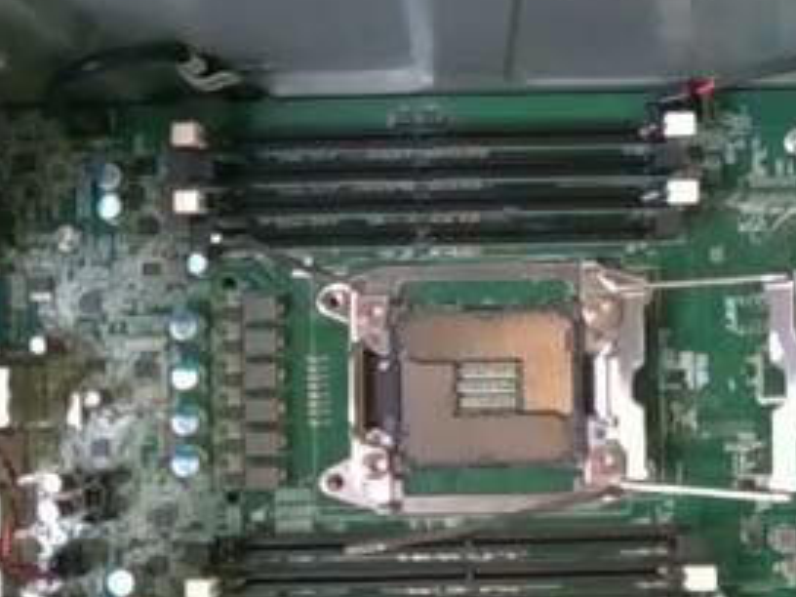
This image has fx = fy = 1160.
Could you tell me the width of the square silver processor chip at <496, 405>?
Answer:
3.4 inches
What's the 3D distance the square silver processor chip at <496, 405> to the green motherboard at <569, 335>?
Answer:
1.2 inches
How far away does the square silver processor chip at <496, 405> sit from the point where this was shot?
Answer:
14.0 inches
